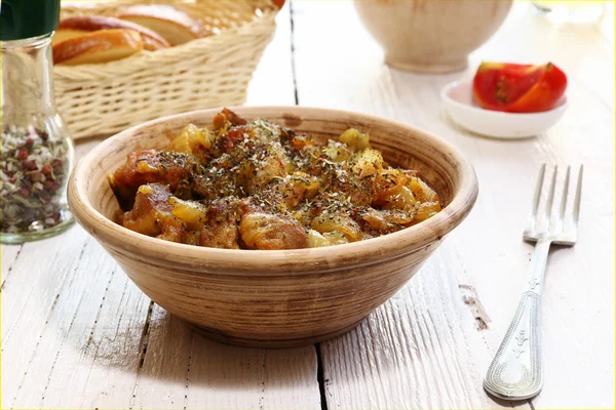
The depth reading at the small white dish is 740 mm.
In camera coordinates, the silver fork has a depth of 517 mm.
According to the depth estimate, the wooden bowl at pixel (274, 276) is 451 mm from the camera.
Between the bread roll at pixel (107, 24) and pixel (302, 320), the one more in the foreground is pixel (302, 320).
